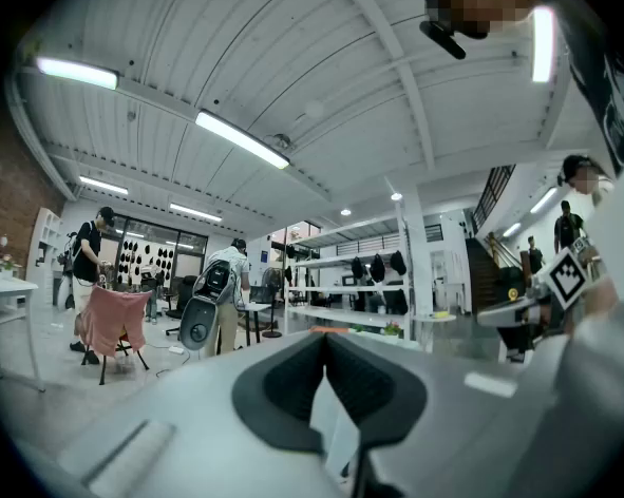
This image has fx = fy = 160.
Estimate the distance between the camera and the spot at <309, 174>. [m] Round it.
2.7
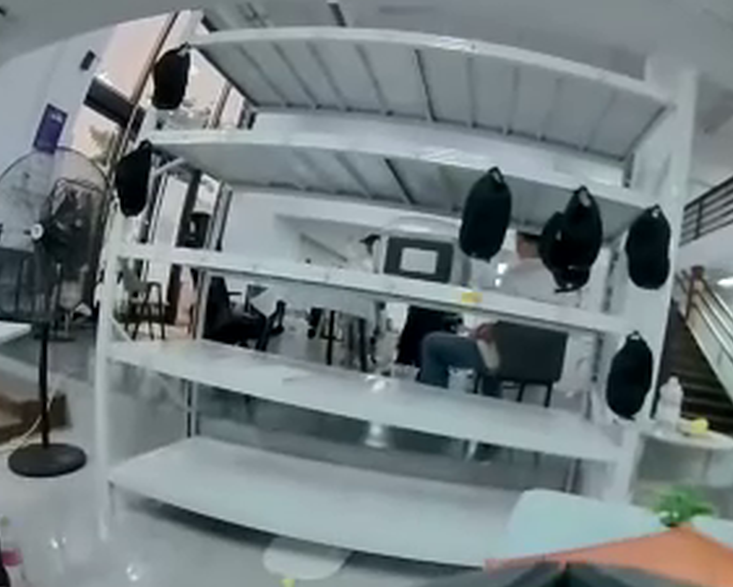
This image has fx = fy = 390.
Estimate the distance between the camera and the spot at <280, 570>. [m] Round it.
1.3
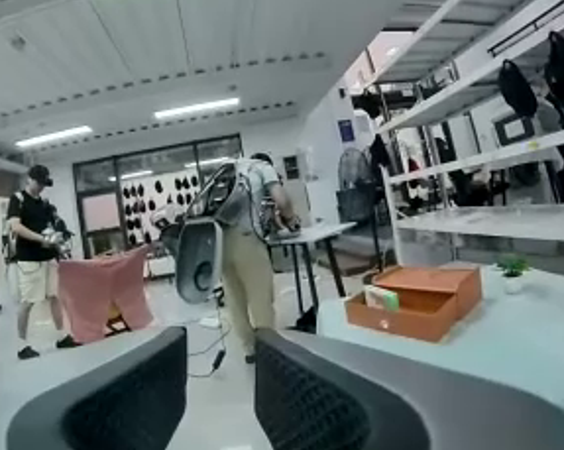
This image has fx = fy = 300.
Estimate the distance between the camera and the spot at <107, 189>. [m] Round it.
4.6
